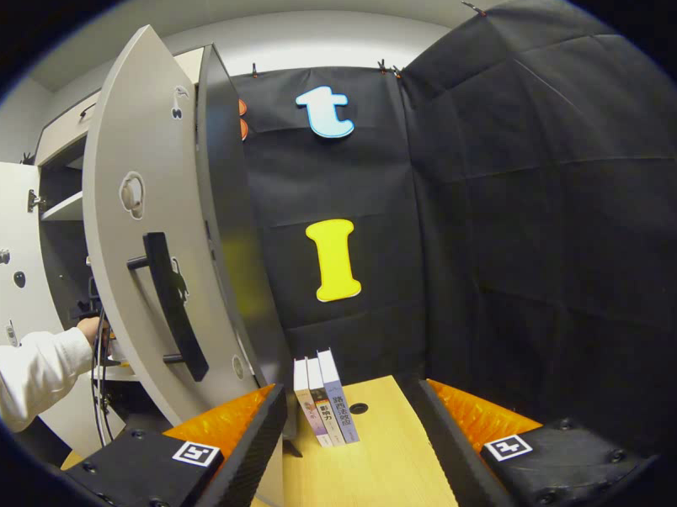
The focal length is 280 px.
- From where the camera is, is pixel [465, 153] the more distant one compared to pixel [343, 318]?
(a) Yes
(b) No
- b
- Which has the lower depth value, pixel [177, 191] or pixel [295, 322]?
(a) pixel [295, 322]
(b) pixel [177, 191]
- b
- I need the actual distance from pixel [465, 153] to pixel [177, 191], not the on-screen one.
(a) 25.8 cm
(b) 81.0 cm
(c) 37.8 cm
(d) 55.3 cm
- b
- Would you say pixel [441, 303] sits under 200 cm away from the camera?
(a) No
(b) Yes
- b
- Identify whichever of pixel [268, 250] and pixel [475, 214] lies farther from the camera.
(a) pixel [268, 250]
(b) pixel [475, 214]
- a
- need distance pixel [295, 322] to pixel [475, 214]
(a) 130.1 cm
(b) 75.5 cm
- b
